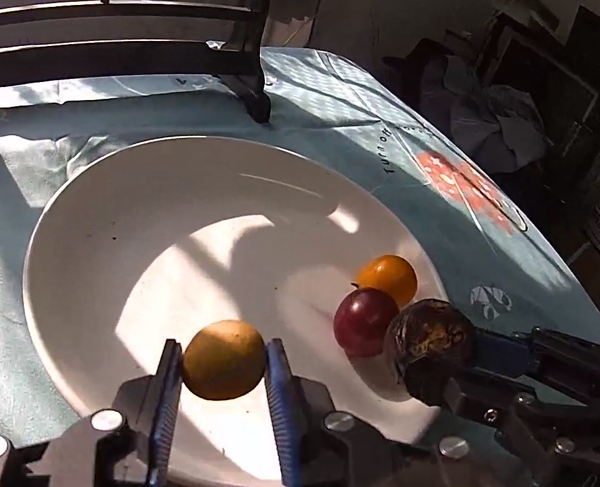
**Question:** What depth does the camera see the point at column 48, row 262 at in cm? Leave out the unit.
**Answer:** 16.4

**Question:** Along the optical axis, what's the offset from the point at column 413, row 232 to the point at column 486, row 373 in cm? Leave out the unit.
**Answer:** -19.7

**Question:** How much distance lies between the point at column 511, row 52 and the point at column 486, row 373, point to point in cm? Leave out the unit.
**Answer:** 158.9

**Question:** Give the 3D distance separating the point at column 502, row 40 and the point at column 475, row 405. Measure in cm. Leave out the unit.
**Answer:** 164.2

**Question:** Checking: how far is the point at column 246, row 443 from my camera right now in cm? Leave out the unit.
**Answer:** 16.1

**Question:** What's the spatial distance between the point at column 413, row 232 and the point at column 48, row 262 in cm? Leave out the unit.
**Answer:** 28.0

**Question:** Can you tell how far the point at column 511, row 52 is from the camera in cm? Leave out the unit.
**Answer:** 123.3

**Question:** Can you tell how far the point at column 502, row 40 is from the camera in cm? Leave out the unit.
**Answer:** 125.0

